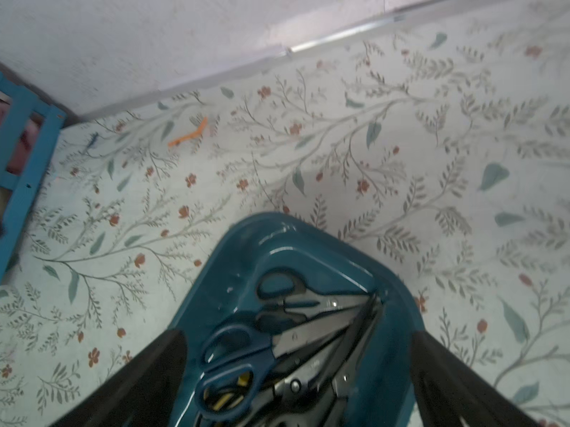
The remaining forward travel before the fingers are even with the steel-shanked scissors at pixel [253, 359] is 2.7 in.
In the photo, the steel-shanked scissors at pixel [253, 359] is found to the left of the gripper.
